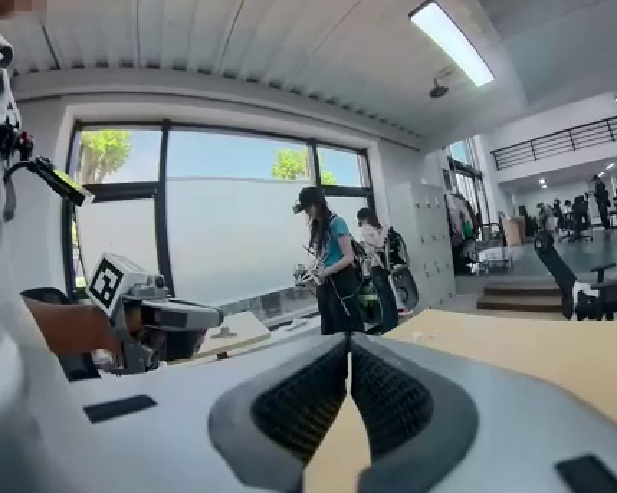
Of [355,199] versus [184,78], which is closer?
[184,78]

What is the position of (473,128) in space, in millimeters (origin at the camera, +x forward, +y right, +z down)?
(2581, 2638, -1923)

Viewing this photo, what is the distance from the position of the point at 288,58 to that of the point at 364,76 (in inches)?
34.62

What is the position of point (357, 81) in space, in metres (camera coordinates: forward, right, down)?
(2.018, 0.489, -1.876)

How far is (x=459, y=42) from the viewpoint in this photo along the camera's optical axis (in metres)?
0.975

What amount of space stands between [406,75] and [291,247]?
2442mm

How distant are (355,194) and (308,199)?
153.5 cm

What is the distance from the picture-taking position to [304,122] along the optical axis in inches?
91.49

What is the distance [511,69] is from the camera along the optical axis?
51.62 inches

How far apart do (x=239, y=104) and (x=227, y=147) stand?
1.589 feet

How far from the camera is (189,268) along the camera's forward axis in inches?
82.72

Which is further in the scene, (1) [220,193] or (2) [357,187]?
(2) [357,187]

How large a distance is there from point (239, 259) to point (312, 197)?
3.696 ft

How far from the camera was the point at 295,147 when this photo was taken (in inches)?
102.92

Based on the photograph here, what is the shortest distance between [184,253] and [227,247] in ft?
1.415

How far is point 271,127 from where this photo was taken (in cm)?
233.8

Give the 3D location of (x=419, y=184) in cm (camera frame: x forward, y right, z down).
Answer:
(263.0, 149.8, -84.2)

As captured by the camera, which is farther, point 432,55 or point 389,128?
point 389,128

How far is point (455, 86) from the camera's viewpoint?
195.4cm

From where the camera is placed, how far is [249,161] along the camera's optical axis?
7.764ft

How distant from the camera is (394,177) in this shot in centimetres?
303.2
